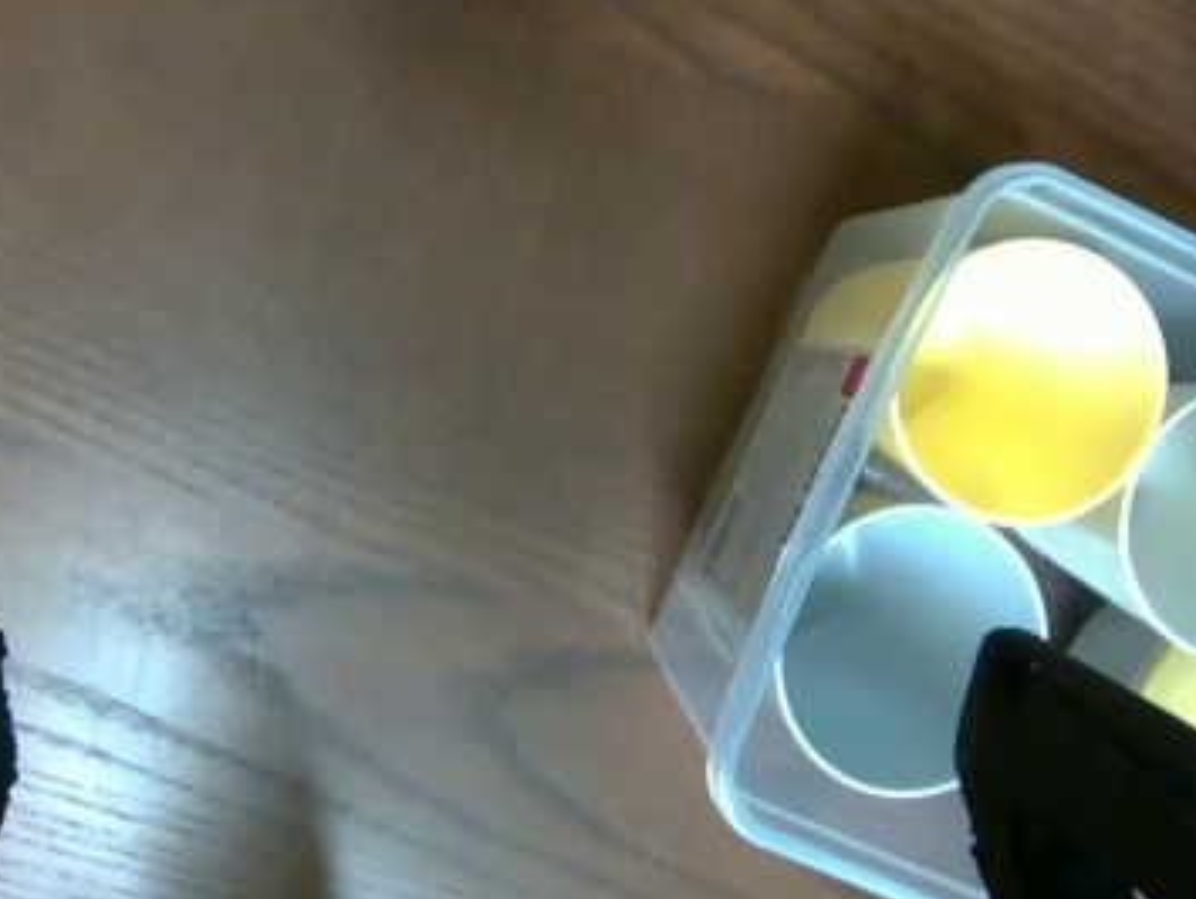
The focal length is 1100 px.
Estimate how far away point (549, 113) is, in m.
0.356
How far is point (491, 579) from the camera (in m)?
0.360
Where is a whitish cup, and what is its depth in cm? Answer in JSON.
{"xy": [924, 582], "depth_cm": 30.6}
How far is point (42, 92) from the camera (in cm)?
33.4
